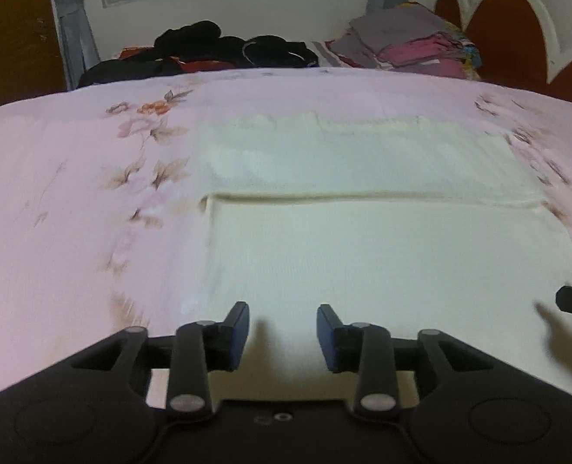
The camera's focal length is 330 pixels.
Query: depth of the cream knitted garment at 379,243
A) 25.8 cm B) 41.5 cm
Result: A
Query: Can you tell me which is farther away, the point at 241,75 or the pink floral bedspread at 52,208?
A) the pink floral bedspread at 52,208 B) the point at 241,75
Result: B
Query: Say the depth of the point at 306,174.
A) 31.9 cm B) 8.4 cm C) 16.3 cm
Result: A
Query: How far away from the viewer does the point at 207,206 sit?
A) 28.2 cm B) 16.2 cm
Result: A
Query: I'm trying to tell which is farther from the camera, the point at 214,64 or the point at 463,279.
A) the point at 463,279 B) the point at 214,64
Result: B
